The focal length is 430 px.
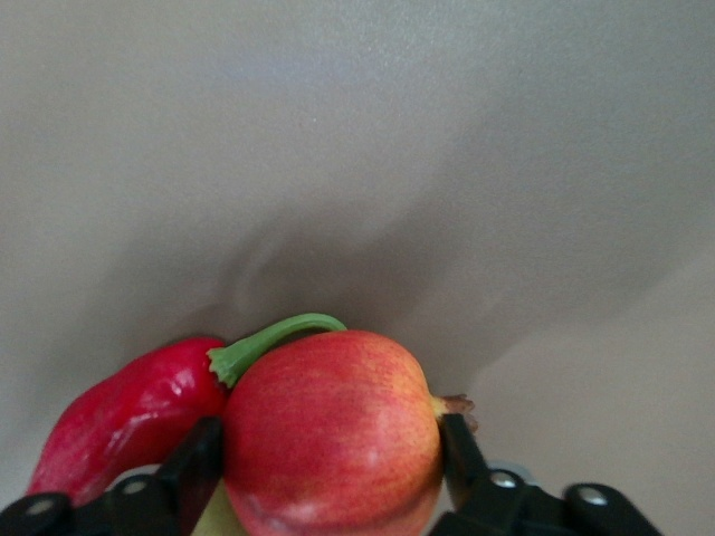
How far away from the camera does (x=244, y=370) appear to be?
0.16 metres

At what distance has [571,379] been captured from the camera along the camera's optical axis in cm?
18.6

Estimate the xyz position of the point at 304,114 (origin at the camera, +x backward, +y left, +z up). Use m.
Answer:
(-0.152, 0.020, 0.055)

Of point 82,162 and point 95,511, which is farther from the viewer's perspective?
point 82,162

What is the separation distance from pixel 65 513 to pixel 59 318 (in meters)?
0.10

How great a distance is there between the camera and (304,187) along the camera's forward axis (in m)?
0.16

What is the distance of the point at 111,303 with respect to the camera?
17.4cm

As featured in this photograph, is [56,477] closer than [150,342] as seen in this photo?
Yes

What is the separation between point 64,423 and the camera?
152mm

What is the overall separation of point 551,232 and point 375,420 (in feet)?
0.32

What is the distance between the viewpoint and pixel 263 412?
134 mm

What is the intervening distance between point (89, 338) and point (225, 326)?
57 mm

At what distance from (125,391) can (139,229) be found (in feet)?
0.20

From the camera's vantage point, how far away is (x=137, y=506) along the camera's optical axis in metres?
0.10

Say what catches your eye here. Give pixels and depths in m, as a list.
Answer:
- round red pomegranate [335, 436]: 0.125 m
- red chili [129, 414]: 0.145 m

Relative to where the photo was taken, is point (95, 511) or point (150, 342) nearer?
point (95, 511)

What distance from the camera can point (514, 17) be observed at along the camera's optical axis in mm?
143

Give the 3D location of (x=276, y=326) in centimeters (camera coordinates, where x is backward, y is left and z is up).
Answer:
(-16.6, 3.2, -2.2)
